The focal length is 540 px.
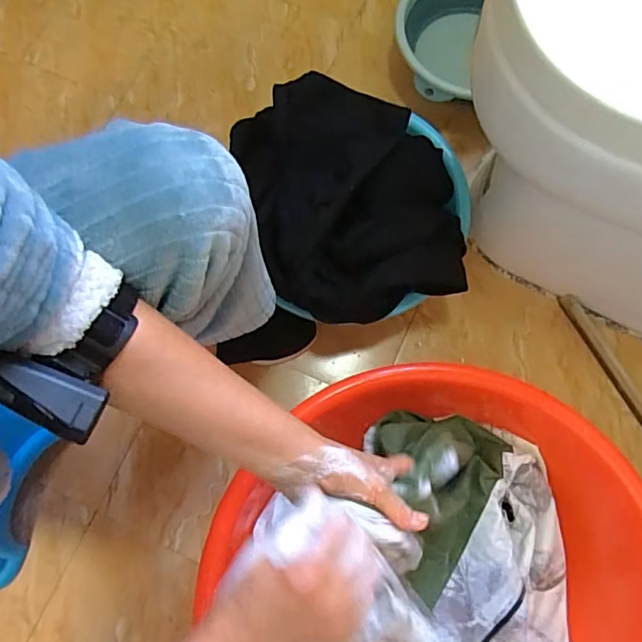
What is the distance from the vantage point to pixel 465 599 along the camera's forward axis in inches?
23.74

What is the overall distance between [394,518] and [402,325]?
442 millimetres

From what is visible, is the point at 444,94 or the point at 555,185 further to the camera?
the point at 444,94

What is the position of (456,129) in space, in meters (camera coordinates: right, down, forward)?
(0.229, -0.326, 0.915)

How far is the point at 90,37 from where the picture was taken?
1.012m

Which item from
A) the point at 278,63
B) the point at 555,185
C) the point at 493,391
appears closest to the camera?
the point at 555,185

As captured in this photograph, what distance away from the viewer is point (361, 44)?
0.960 meters

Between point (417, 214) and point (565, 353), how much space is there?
330mm

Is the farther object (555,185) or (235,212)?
(555,185)

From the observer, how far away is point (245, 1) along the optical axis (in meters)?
0.996

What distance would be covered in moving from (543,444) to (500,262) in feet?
0.963

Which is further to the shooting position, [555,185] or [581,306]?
[581,306]

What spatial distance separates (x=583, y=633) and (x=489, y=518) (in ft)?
0.733

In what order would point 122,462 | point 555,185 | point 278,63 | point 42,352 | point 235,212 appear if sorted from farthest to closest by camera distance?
point 278,63 → point 122,462 → point 555,185 → point 235,212 → point 42,352

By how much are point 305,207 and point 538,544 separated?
1.686 ft

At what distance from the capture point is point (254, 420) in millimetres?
398

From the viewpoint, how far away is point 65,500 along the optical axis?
77.5 cm

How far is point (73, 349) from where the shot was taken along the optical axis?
0.345 meters

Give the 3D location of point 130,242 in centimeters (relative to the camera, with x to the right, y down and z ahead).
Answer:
(-12.8, -5.3, 36.2)

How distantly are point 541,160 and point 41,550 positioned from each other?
0.819 m

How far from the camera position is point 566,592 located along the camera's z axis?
0.709m

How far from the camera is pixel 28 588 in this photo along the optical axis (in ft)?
2.480

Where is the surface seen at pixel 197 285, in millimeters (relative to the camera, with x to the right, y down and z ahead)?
(-89, -26, 389)
